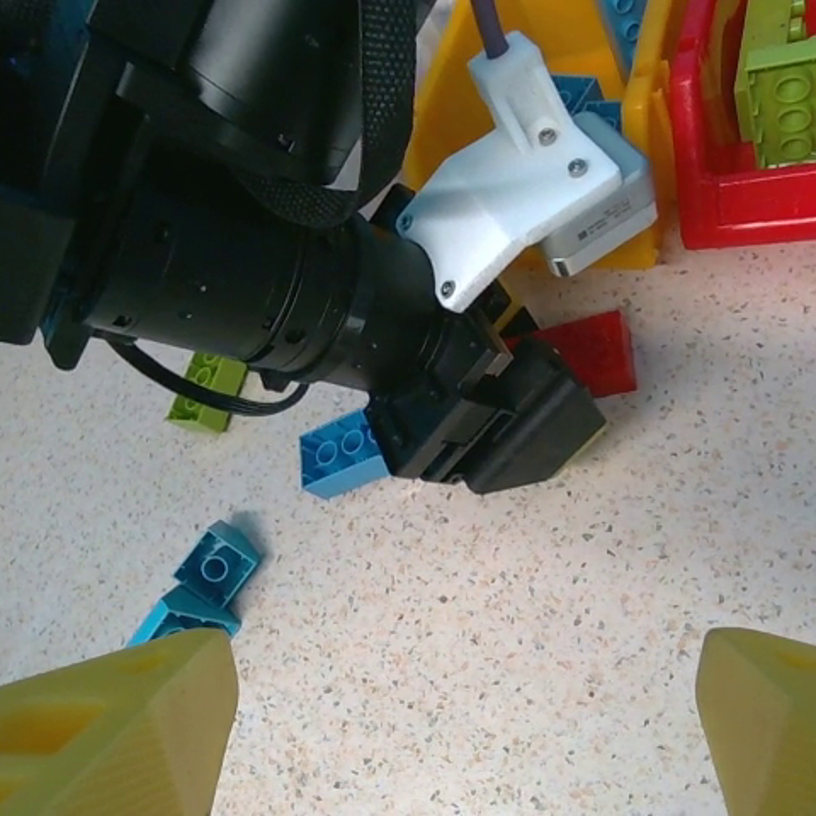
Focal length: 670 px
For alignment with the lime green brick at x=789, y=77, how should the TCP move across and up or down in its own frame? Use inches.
Right 4.9 inches, up 3.0 inches.

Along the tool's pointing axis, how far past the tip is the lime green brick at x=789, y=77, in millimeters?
~212 millimeters.

